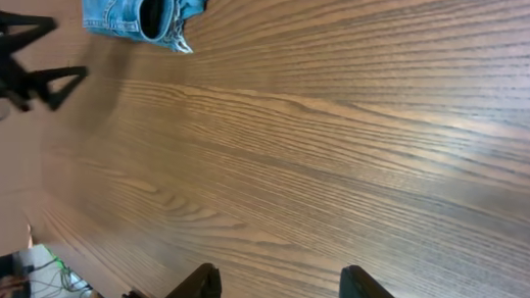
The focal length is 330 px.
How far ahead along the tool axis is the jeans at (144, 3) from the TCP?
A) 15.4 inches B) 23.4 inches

A) 15.4 inches

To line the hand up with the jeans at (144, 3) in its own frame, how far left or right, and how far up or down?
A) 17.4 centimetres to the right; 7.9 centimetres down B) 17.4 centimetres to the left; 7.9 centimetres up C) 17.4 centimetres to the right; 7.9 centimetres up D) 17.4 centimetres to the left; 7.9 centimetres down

B) 17.4 centimetres to the left; 7.9 centimetres up

